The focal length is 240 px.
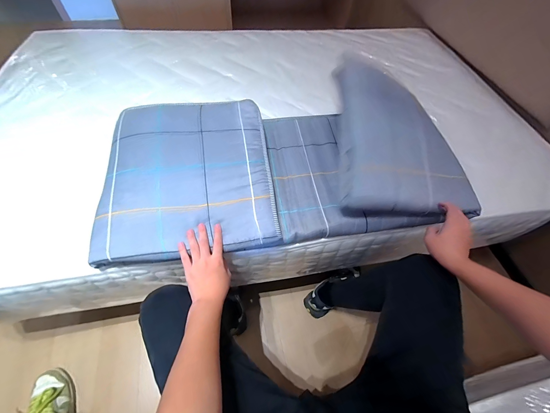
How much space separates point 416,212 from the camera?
60.9cm

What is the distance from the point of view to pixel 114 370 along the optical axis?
2.718 feet

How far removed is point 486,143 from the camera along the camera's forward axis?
2.881 ft

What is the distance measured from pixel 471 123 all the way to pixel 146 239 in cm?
115.4

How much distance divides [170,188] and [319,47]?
0.921 metres

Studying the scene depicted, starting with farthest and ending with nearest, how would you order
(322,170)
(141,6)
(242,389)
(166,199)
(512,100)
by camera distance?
(141,6) > (512,100) > (322,170) > (166,199) > (242,389)

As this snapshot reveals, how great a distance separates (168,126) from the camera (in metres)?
0.625

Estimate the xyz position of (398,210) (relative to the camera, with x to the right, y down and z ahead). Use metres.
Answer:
(0.306, 0.010, 0.600)

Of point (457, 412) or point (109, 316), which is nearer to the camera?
point (457, 412)

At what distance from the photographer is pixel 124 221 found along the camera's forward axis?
20.80 inches

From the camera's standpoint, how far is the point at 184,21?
158.2cm

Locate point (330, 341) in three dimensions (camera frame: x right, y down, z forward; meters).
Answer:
(0.213, 0.522, 0.937)

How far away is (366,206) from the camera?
0.604 m

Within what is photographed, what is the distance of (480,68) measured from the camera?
1.059 meters

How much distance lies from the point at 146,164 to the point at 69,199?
0.477 meters

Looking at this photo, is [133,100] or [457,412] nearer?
[457,412]

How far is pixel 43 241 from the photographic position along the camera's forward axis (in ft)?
2.524

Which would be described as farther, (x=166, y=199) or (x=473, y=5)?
(x=473, y=5)

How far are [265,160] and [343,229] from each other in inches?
10.49

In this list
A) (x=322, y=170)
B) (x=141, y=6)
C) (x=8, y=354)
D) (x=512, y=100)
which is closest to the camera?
(x=322, y=170)

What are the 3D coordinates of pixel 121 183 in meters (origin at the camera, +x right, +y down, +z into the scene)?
(-0.351, -0.053, 0.556)

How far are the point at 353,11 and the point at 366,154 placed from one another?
5.640ft

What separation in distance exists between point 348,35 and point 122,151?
3.618 feet
